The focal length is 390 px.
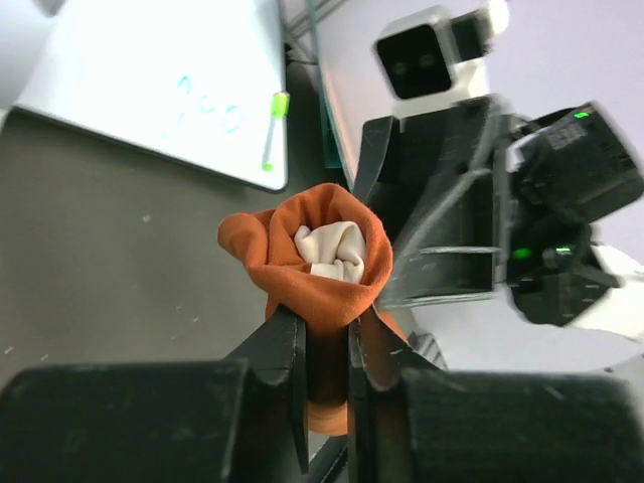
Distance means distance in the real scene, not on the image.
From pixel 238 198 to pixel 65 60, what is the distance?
0.230 meters

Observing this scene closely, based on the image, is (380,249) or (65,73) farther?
(65,73)

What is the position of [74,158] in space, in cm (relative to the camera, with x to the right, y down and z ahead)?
(-21.8, -7.2, 33.6)

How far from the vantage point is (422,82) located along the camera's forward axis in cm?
23.7

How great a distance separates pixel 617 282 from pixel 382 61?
9.50 inches

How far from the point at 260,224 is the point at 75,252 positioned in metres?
0.253

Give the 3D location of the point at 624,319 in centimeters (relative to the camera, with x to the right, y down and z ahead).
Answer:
(24.4, 6.3, 31.8)

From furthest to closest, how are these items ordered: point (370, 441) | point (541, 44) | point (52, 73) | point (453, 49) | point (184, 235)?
point (541, 44), point (184, 235), point (52, 73), point (453, 49), point (370, 441)

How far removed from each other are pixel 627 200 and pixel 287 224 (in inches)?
9.46

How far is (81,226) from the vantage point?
0.319 m

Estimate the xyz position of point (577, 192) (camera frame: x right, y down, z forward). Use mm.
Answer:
(159, -32, 248)

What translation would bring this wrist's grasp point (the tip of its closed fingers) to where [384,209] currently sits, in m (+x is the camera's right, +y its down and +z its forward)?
(0.032, -0.037, 0.073)

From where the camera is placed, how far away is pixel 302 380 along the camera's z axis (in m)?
0.086

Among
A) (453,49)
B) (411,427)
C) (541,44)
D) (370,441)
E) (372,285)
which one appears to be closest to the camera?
(411,427)

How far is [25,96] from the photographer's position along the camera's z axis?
27.6cm

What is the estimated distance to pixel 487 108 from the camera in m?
0.193

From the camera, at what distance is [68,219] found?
313 mm

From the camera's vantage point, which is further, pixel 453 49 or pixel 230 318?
pixel 230 318

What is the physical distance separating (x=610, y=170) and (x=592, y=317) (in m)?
0.138

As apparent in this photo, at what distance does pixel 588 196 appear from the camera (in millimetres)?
250

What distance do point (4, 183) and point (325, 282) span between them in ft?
0.985

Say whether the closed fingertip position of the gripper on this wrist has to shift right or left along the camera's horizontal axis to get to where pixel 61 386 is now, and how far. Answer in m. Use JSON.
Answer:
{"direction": "left", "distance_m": 0.024}

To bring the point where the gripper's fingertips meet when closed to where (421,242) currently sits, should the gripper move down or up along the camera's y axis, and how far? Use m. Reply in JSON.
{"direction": "up", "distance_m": 0.019}

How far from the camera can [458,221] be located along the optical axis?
0.637 ft

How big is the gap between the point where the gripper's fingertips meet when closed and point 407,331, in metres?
0.679

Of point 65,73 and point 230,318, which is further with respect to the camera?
point 230,318

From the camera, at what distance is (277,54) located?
0.519m
